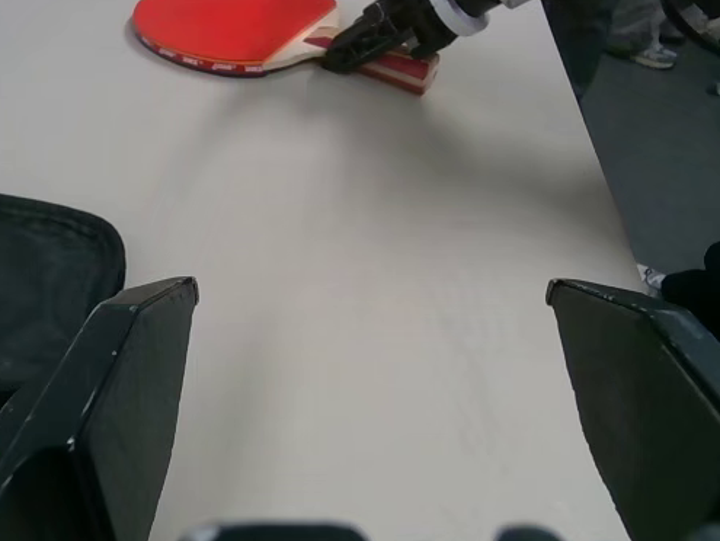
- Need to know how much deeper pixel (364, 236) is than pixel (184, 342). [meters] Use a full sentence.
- The depth gap between pixel (184, 342) and the farther pixel (364, 236) is 0.203 m.
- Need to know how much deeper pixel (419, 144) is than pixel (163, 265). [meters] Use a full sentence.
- The depth gap between pixel (163, 265) and the farther pixel (419, 144) is 0.090 m.
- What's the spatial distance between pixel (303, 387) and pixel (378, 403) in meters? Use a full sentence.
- The direct distance between pixel (303, 387) and pixel (378, 403) works out to 0.031 m.
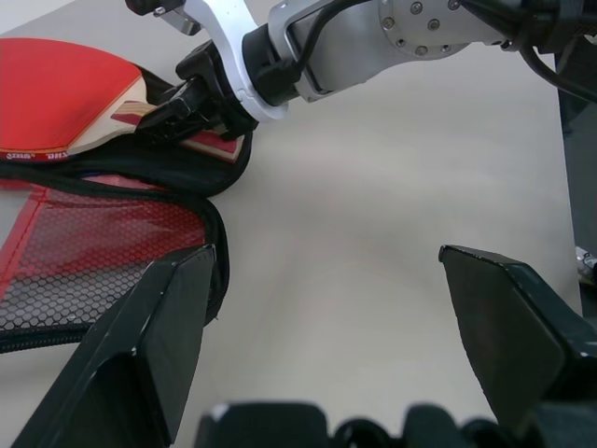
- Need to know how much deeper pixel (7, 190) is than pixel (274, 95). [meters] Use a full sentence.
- The depth gap between pixel (274, 95) and the farther pixel (7, 190) is 0.036 m.
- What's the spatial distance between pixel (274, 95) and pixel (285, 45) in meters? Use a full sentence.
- The direct distance between pixel (274, 95) and pixel (285, 45) works out to 0.030 m.
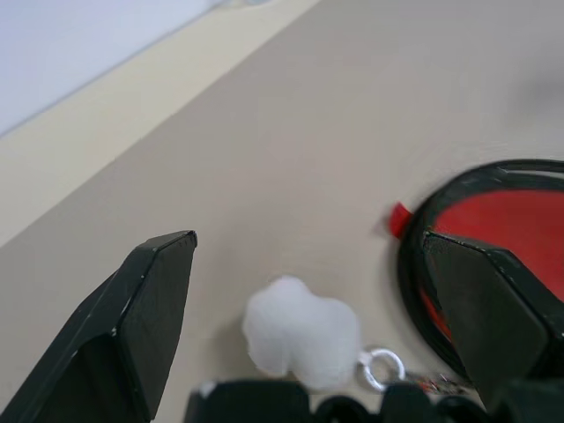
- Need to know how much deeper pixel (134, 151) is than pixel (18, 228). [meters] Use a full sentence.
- The depth gap between pixel (18, 228) and the farther pixel (134, 151) is 0.049 m.
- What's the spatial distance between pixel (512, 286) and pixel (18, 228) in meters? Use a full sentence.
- The direct distance between pixel (512, 286) and pixel (18, 228) works out to 0.395 m.
